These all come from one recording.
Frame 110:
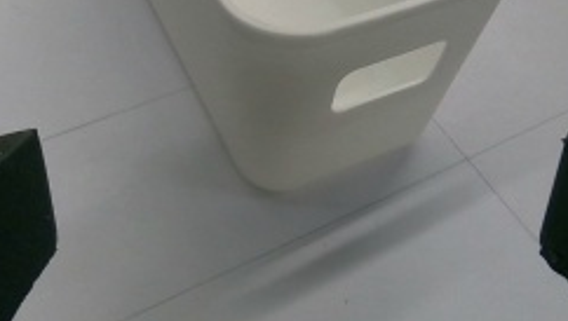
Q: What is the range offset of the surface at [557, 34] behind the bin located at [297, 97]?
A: My estimate is 4.8 inches.
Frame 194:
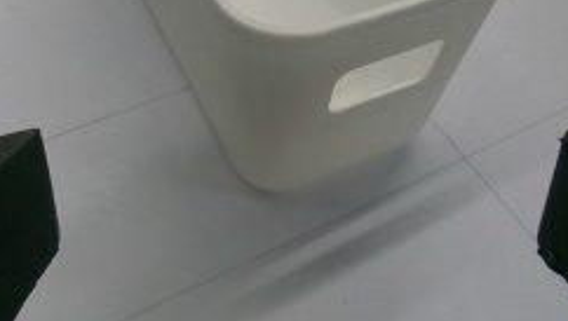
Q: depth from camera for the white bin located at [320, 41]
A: That's 5.3 inches.
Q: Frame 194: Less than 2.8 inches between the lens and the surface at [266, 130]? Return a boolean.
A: false
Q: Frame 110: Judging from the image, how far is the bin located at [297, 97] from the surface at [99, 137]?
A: Approximately 4.4 inches.
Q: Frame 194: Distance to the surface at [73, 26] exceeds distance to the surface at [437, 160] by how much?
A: by 1.4 inches
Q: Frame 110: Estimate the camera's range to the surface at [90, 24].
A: The depth is 10.4 inches.
